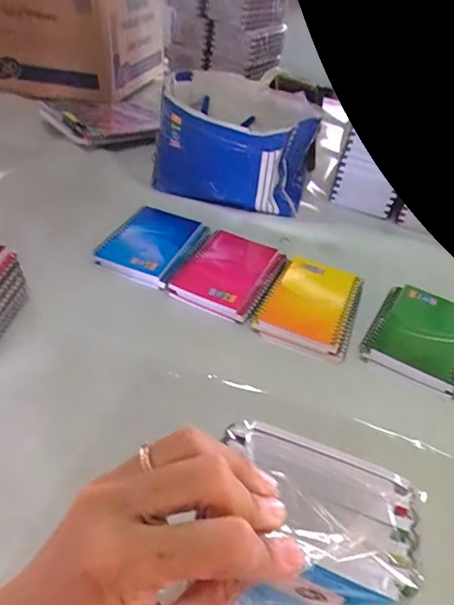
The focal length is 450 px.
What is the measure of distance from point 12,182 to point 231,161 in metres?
0.31

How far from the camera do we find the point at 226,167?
573mm

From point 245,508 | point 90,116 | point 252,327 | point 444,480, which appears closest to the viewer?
point 245,508

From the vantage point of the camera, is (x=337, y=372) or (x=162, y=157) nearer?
(x=337, y=372)

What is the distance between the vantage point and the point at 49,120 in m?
0.70

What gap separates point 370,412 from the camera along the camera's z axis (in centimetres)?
40.6

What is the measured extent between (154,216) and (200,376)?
235 millimetres

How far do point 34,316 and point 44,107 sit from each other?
1.380 ft

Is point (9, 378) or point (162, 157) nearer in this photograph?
point (9, 378)

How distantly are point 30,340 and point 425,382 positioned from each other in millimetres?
370

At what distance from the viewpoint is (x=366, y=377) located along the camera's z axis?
43.1cm

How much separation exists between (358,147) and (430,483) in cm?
44.0

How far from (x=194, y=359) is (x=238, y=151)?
26.8 cm

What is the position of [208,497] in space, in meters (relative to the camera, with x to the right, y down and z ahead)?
(-0.007, 0.072, 0.167)

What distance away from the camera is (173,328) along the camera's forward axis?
0.45 meters

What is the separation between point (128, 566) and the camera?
0.495 feet

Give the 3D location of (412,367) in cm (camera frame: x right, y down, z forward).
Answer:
(17.5, 6.1, 42.9)

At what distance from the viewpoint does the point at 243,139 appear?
534 mm

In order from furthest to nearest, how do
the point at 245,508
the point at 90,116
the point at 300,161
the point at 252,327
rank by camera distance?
the point at 90,116 > the point at 300,161 > the point at 252,327 > the point at 245,508

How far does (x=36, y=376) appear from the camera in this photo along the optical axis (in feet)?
1.32

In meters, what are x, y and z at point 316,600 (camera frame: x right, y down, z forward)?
(0.040, 0.133, 0.203)

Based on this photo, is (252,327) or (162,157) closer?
(252,327)

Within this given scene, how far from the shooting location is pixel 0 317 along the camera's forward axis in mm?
418
